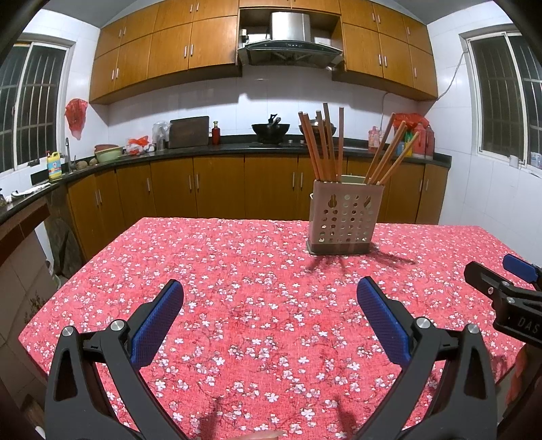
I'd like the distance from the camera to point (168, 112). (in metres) 1.775 m
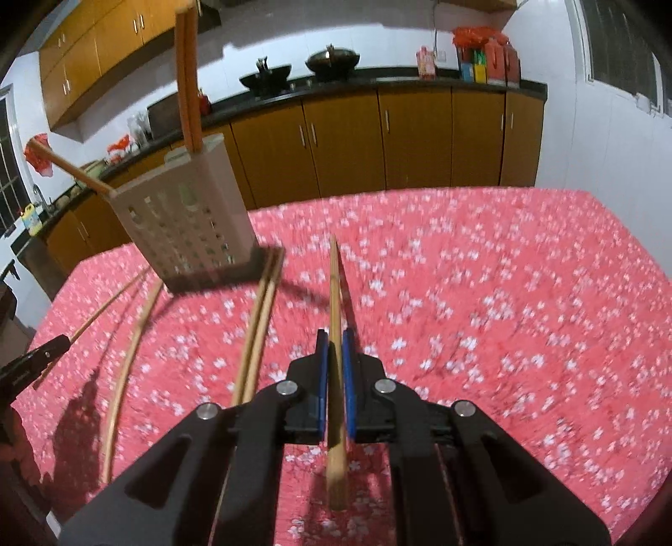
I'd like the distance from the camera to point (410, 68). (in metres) 1.339 m
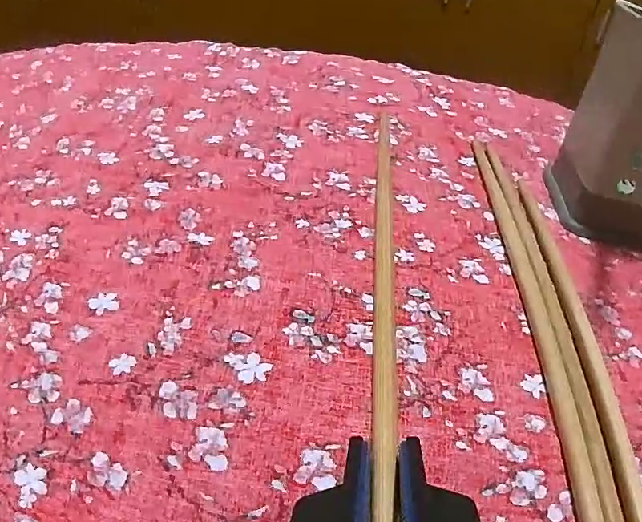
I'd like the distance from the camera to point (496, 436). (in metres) 0.133 m
